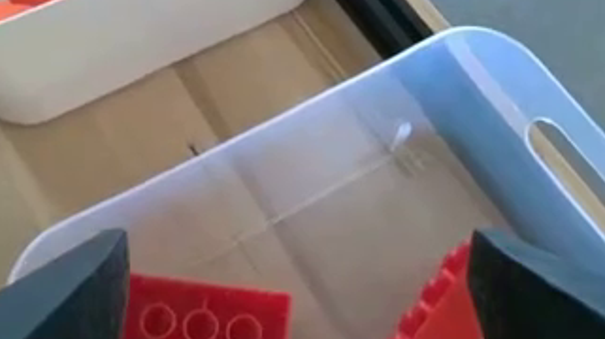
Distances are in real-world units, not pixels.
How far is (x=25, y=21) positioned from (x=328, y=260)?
0.510ft

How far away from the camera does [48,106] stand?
266 millimetres

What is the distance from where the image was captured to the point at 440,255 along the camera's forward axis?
0.906ft

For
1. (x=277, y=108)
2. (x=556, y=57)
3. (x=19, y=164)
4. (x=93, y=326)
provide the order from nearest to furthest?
(x=93, y=326)
(x=19, y=164)
(x=277, y=108)
(x=556, y=57)

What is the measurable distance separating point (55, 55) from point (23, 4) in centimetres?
5.3

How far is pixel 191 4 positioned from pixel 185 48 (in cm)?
3.4

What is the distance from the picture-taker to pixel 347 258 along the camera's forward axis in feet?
0.886

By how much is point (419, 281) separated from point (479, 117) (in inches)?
3.03

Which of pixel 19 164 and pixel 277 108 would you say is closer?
pixel 19 164

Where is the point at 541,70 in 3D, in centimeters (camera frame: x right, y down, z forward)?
(8.4, -3.5, 22.4)

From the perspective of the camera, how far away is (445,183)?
11.44 inches

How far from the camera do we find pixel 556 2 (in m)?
1.495

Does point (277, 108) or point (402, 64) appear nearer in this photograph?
point (402, 64)

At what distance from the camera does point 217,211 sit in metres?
0.271

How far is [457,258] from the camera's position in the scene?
252 millimetres

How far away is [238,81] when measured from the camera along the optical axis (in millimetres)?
301

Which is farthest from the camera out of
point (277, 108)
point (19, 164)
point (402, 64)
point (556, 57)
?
point (556, 57)

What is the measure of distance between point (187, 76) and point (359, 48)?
0.090 m

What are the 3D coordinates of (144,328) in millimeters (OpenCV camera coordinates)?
(-58, 58, 220)

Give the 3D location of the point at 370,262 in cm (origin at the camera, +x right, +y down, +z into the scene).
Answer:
(2.9, 4.0, 27.1)

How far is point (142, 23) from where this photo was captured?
0.824ft

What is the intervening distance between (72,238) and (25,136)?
4.40 inches

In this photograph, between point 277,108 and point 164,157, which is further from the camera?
point 277,108
